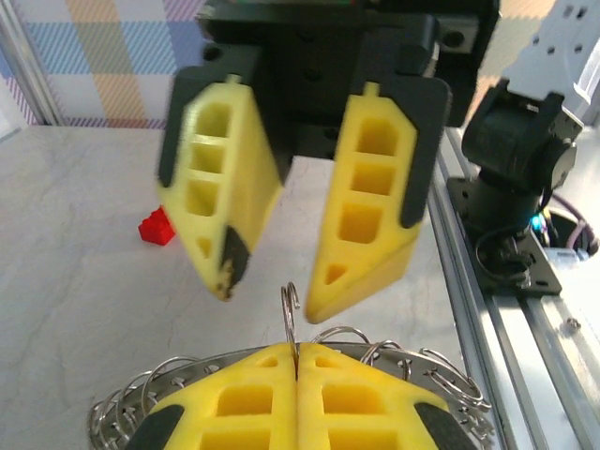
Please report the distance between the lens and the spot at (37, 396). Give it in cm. 27.7
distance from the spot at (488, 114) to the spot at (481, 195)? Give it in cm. 8.4
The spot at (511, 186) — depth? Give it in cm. 34.6
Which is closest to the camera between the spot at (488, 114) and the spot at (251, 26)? spot at (251, 26)
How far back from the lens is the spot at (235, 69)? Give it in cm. 11.0
